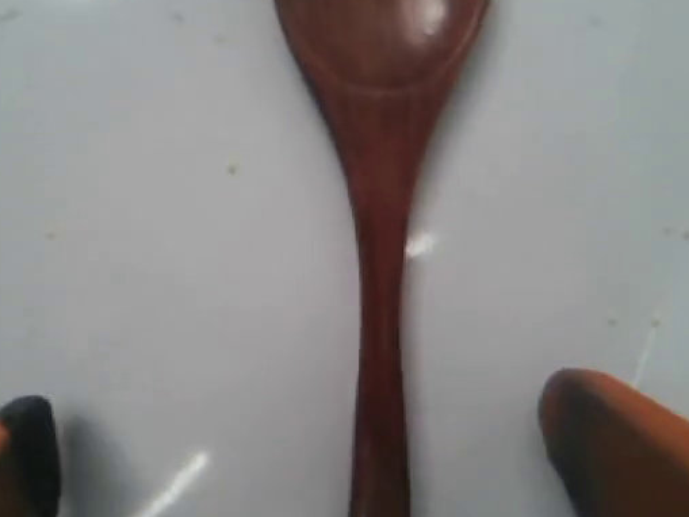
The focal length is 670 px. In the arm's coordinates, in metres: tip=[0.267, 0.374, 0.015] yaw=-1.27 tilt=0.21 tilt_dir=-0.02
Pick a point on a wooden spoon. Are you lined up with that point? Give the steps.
Wooden spoon: pixel (379, 297)
Where the gripper would land: (302, 402)
Gap right in the picture ~ 0.012 m
Gap up in the picture ~ 0.026 m
Picture right, in the arm's axes = (cos(yaw), sin(yaw)) = (cos(-1.27), sin(-1.27)) = (0.296, -0.955)
Picture up, in the arm's axes = (-sin(yaw), cos(yaw)) = (0.955, 0.296)
Move = gap right * picture right + gap up * picture up = 0.012 * (0.296, -0.955) + 0.026 * (0.955, 0.296) = (0.028, -0.004) m
Goal = tip + move = (0.267, 0.374) + (0.028, -0.004) = (0.295, 0.370) m
Length of the move = sqrt(0.028**2 + (-0.004)**2) = 0.028 m
Lined up (within 0.02 m)? 0.028 >= 0.02, so no
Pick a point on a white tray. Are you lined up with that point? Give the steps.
White tray: pixel (115, 230)
Where the gripper would land: (302, 402)
Gap right in the picture ~ -0.038 m
Gap up in the picture ~ 0.035 m
Picture right, in the arm's axes = (cos(yaw), sin(yaw)) = (cos(-1.27), sin(-1.27)) = (0.296, -0.955)
Picture up, in the arm's axes = (-sin(yaw), cos(yaw)) = (0.955, 0.296)
Move = gap right * picture right + gap up * picture up = -0.038 * (0.296, -0.955) + 0.035 * (0.955, 0.296) = (0.022, 0.047) m
Goal = tip + move = (0.267, 0.374) + (0.022, 0.047) = (0.289, 0.421) m
Length of the move = sqrt(0.022**2 + 0.047**2) = 0.052 m
Lined up (within 0.02 m)? 0.052 >= 0.02, so no
